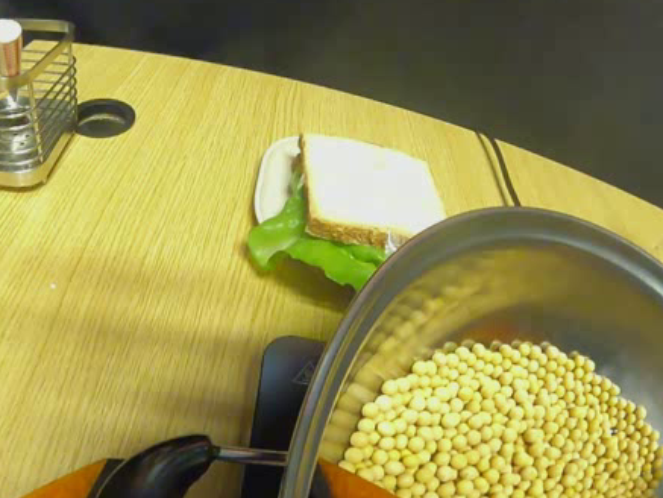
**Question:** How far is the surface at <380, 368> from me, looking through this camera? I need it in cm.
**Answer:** It's 19.6 cm away.

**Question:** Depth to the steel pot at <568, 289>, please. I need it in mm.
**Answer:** 229 mm from the camera.

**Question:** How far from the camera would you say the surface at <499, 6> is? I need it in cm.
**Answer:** The camera is 42.7 cm from the surface at <499, 6>.

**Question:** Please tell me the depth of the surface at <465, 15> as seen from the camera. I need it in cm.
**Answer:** 44.3 cm or so.

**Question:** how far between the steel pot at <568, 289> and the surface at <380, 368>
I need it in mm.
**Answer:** Roughly 112 mm.

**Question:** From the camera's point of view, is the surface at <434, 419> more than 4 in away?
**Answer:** Yep.

